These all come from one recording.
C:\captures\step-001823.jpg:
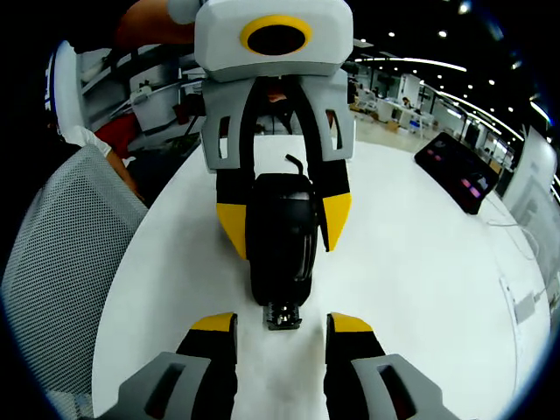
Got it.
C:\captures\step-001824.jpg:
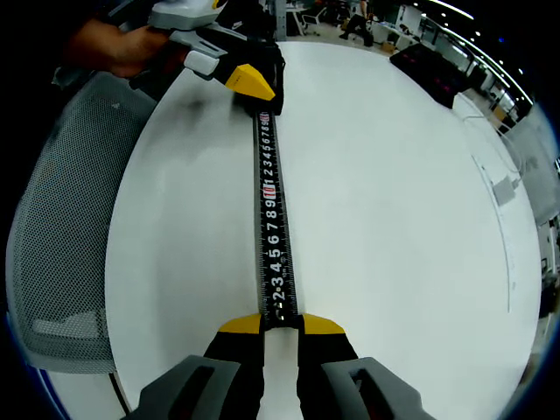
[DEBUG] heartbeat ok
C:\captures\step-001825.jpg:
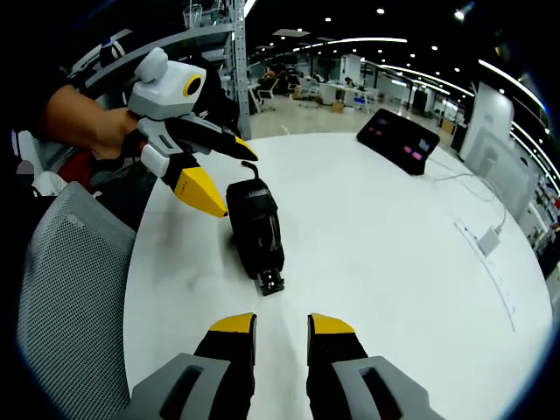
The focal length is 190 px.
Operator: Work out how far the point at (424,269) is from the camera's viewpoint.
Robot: 18.9 centimeters
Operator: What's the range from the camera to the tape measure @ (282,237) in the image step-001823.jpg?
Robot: 10.9 centimeters
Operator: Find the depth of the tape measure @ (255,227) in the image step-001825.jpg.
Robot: 17.5 centimeters
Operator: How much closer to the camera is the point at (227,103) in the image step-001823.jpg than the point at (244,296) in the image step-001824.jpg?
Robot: 3.1 centimeters
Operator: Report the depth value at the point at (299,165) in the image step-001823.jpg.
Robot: 32.8 centimeters
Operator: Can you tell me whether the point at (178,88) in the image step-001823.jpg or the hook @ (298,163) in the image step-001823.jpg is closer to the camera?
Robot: the hook @ (298,163) in the image step-001823.jpg
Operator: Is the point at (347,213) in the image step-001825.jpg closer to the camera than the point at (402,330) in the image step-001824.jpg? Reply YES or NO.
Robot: NO
